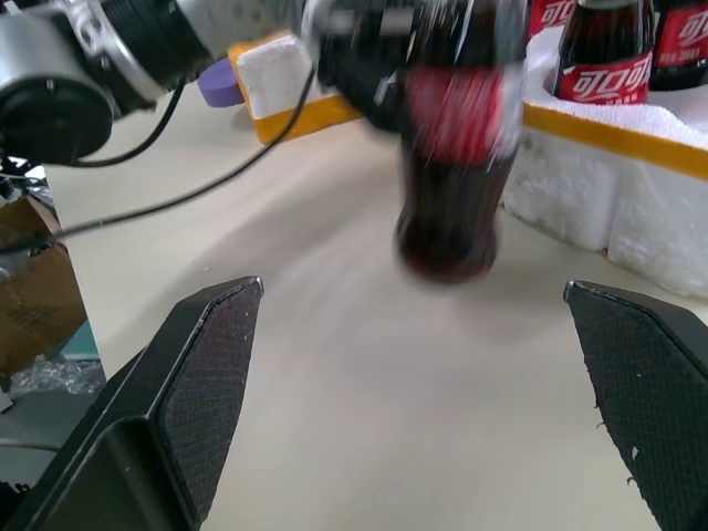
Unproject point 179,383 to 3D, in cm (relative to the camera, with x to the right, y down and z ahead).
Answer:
(-2.4, 1.7, 6.2)

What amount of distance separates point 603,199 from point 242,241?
0.920 feet

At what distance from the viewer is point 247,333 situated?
0.302 feet

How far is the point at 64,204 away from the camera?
0.514 m

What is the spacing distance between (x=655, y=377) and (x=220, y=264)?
1.128 feet

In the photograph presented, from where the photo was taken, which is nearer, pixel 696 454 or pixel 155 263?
pixel 696 454

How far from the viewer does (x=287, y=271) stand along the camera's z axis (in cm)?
34.8

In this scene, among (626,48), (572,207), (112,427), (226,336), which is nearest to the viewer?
(112,427)

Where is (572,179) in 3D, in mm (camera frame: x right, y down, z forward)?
(134, -52, 259)

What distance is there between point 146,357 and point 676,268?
0.269 meters

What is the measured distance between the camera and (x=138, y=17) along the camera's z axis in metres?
0.236

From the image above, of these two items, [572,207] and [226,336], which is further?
[572,207]

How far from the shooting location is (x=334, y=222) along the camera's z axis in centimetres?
37.8

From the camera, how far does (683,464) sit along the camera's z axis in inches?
2.53

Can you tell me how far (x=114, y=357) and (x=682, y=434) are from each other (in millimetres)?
348

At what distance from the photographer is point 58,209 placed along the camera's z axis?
50.9 centimetres

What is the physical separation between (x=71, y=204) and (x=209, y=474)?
545 mm

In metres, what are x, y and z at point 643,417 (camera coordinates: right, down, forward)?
(0.050, 0.026, 0.073)

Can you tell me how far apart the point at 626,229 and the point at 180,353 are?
0.264m

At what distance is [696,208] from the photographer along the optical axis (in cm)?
20.8

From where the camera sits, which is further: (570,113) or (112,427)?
(570,113)

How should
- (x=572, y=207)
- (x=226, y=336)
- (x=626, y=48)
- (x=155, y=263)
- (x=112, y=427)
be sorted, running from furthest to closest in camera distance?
(x=155, y=263), (x=572, y=207), (x=626, y=48), (x=226, y=336), (x=112, y=427)

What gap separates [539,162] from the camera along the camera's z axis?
0.271 metres
